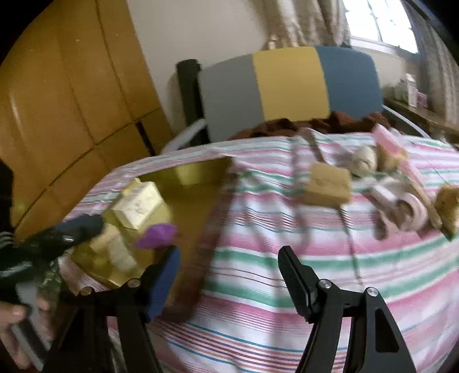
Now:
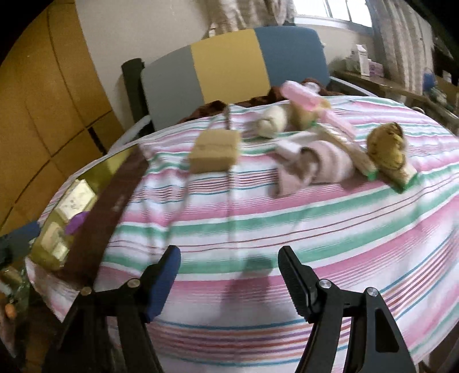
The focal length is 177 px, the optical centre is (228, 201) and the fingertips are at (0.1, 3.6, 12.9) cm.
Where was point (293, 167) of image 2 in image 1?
[390, 215]
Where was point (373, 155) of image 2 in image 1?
[440, 211]
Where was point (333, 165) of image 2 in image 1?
[419, 218]
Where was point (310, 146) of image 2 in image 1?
[406, 200]
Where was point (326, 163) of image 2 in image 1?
[416, 217]
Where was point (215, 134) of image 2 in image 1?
[326, 169]
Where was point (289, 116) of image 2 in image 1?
[377, 159]
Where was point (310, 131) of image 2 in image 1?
[396, 179]
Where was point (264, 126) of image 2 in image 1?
[362, 168]
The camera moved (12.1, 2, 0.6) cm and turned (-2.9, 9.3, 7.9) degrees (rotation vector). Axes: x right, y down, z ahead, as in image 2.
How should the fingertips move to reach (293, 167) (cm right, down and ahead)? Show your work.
Match in image 1: (390, 215)
Lens distortion: too large to triangulate
Depth ≈ 19.3 cm
Right of the camera ≈ 7.5 cm
Down from the camera ≈ -3.8 cm
Offset = (right, down, depth) - fingertips = (7.5, -3.8, 19.3) - (0.1, 3.6, 12.9) = (7.4, -7.4, 6.4) cm
If I closed now, would that point be between the fingertips? no
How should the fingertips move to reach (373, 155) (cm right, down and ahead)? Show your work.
Match in image 1: (440, 211)
Lens distortion: large, but it mostly cancels out here
With the camera's turn undone = (440, 211) rotated by (2.9, -9.3, -7.9) degrees = (380, 178)
Parallax in y = 178 - 155 = 23 px
Pixels from centre = 178 - 201 = -23 px
Depth = (focal length · move down - pixels from centre · move ahead) / parallax = (177 · 2 - (-23) · 0.6) / 23 = (354 - (-13.8)) / 23 = 367.8 / 23 = 16.0 cm
Right of the camera ≈ 18.1 cm
Down from the camera ≈ -5.7 cm
Offset = (right, down, depth) - fingertips = (18.1, -5.7, 16.0) - (0.1, 3.6, 12.9) = (18.0, -9.3, 3.1) cm
If I closed now, would that point be between the fingertips? no
